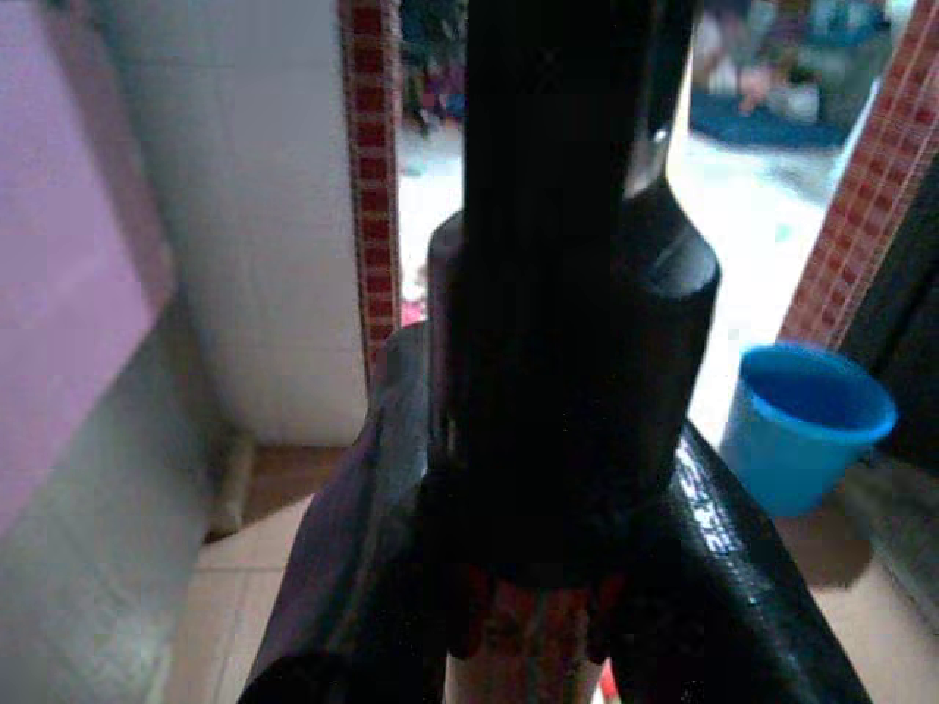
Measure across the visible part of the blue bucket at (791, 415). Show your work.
True size ~ 24.1 cm
Edge pixels: (741, 364), (845, 470)
Size in the image = sqrt((845 - 741)**2 + (470 - 364)**2) = 148 px
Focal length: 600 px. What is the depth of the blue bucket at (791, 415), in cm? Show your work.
Depth = focal length * true size / size in the image = 600 * 24.1 / 148 = 97.7 cm
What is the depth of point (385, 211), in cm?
89.4
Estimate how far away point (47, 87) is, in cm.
54.7
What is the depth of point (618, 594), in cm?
6.5
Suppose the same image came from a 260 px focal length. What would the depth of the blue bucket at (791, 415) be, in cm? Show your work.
Depth = focal length * true size / size in the image = 260 * 24.1 / 148 = 42.3 cm
